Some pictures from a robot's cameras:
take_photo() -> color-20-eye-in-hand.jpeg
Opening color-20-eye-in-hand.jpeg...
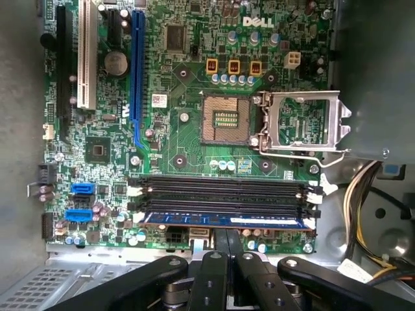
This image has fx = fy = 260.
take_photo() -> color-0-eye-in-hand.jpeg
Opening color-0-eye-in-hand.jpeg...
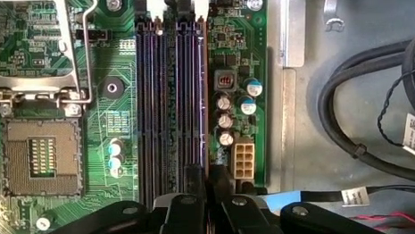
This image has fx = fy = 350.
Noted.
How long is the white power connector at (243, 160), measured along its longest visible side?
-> 20 mm
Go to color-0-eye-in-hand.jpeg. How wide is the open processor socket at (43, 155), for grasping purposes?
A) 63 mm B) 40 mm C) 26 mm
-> B
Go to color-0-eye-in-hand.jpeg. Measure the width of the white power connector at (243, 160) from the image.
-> 12 mm
